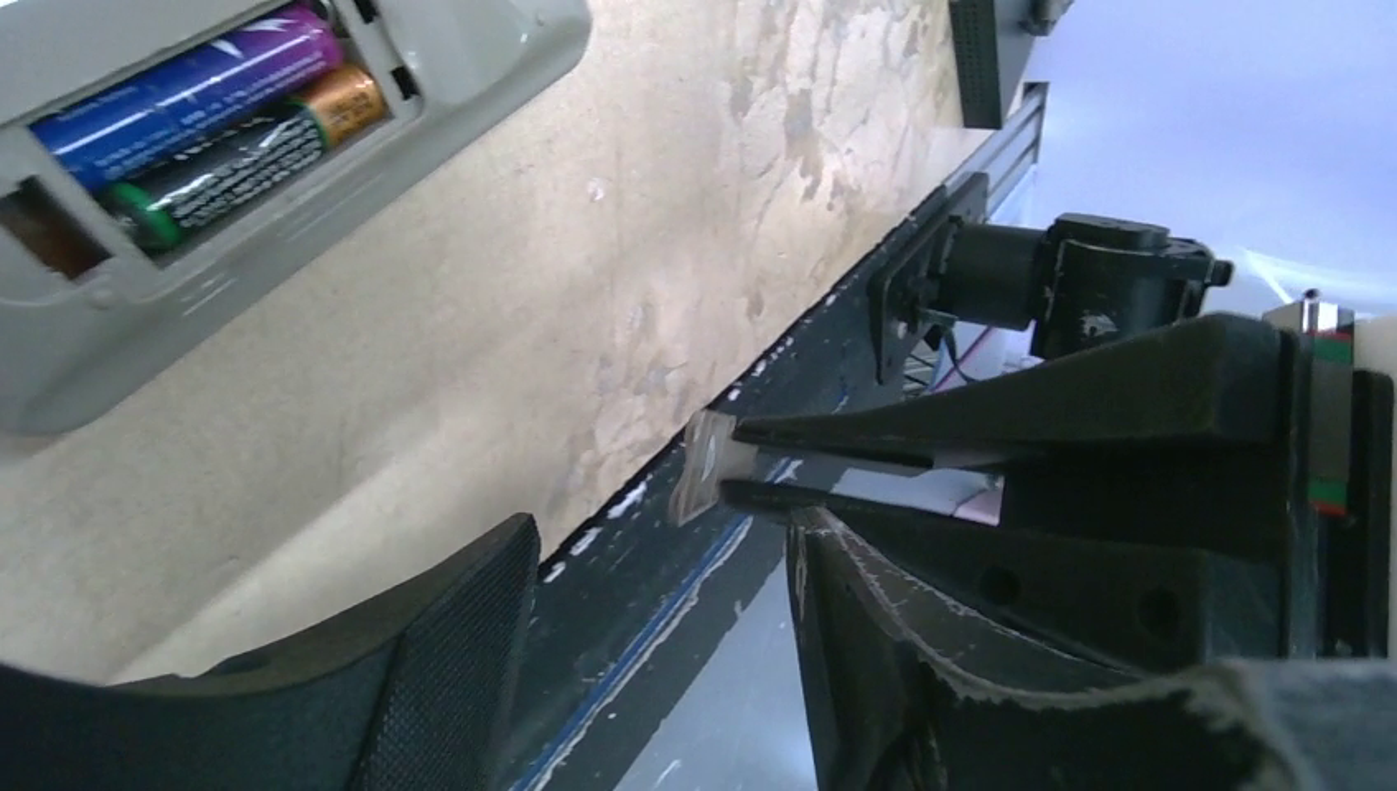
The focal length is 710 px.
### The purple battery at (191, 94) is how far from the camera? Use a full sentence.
The depth at the purple battery at (191, 94) is 96 mm.

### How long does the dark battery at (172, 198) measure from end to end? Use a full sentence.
In the real world, the longest dimension of the dark battery at (172, 198) is about 44 mm.

